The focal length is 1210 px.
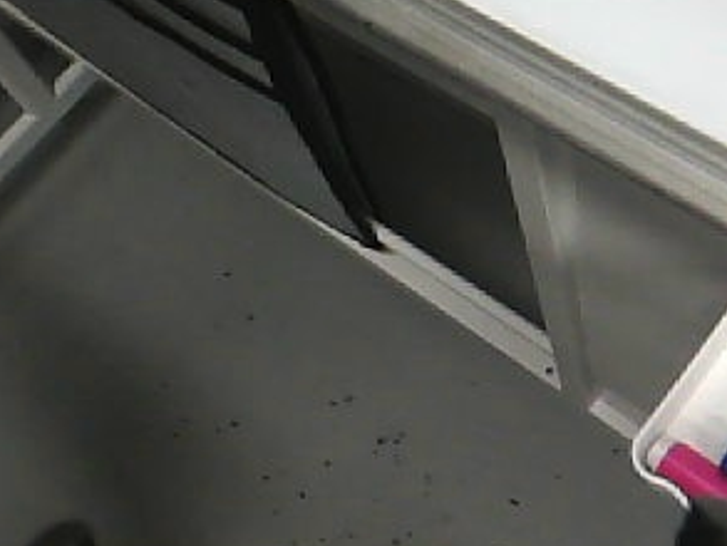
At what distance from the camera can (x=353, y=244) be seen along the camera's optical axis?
2.706ft

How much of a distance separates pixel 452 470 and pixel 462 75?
0.891 m

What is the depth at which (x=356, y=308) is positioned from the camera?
1.301 m

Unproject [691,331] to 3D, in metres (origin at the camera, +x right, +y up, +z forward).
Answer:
(0.144, -0.026, 0.533)

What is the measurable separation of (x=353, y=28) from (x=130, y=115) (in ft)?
3.353

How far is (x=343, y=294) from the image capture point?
1313 mm

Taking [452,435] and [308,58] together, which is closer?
[308,58]

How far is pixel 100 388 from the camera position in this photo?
4.402 ft

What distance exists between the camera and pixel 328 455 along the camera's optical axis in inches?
48.75

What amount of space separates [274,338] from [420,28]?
978mm

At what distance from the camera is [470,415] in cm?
121.7

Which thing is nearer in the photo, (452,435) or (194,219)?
(452,435)

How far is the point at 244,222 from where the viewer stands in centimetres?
138.6

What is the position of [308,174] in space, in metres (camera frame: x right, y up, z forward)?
(-0.033, 0.059, 0.733)

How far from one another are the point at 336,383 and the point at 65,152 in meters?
0.478

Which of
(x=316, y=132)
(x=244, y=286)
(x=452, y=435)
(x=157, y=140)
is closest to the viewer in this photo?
(x=316, y=132)

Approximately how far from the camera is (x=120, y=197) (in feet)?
4.739

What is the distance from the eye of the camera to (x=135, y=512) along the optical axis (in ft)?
4.159

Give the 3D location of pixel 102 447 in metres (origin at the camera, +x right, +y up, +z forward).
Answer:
(-0.280, -0.188, 1.310)

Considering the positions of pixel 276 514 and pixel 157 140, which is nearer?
pixel 276 514

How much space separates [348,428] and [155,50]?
0.592 m

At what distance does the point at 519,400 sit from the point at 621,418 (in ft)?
1.593

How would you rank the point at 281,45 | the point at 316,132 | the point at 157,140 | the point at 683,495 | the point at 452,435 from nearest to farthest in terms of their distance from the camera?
the point at 683,495
the point at 281,45
the point at 316,132
the point at 452,435
the point at 157,140
